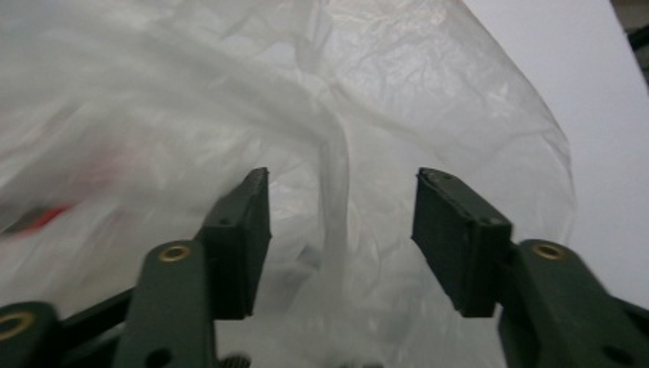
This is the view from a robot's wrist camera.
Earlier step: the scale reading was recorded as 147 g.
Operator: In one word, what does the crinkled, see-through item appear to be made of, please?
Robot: Plastic
Operator: Who's closer to the camera, the point at column 410, row 114 or the point at column 362, row 226?
Robot: It looks like the point at column 362, row 226 is nearer.
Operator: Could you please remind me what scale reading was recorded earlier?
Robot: The recorded scale reading was 147 g.
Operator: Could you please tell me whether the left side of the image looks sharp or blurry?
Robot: Rather blurry
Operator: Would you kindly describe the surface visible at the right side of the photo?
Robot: A plain, whitish surface
Operator: From where this photo was taken, how far away is the bag at column 421, row 92 (millimetres)?
Robot: 192mm.
Operator: How much distance separates the camera from the point at column 550, row 114 (millimetres)?
Robot: Close to 169mm.
